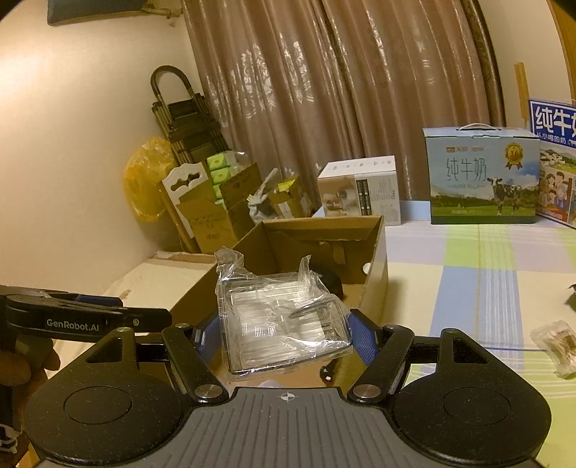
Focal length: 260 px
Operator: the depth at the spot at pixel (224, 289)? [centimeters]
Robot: about 14.1 cm
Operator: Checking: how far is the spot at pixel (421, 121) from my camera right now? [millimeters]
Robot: about 1220 mm
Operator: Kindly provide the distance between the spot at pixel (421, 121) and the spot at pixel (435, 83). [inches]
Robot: about 9.5 in
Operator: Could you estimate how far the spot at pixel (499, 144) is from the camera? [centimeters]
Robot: about 38.2 cm
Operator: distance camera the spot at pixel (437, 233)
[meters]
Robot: about 0.512 m
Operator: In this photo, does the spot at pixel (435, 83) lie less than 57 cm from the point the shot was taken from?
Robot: no
